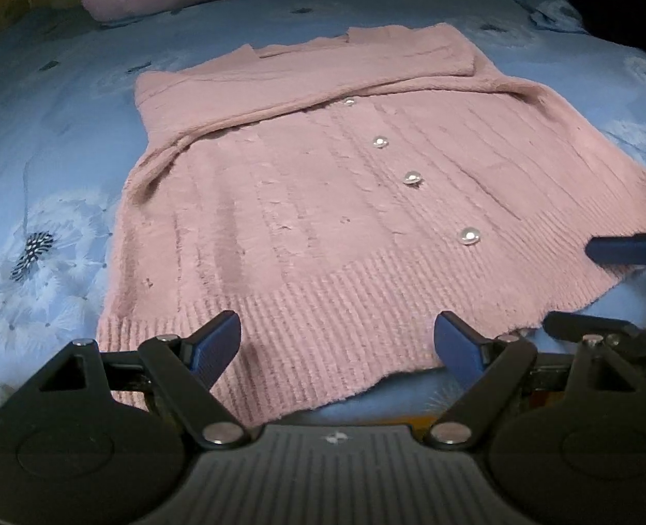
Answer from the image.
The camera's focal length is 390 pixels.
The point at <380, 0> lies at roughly 69.7cm from the camera.
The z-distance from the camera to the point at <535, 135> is 28.3cm.
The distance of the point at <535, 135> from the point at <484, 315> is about 19.8cm.
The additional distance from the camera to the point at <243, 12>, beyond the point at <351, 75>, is 32.6cm.
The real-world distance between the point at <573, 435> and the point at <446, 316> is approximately 8.5cm.
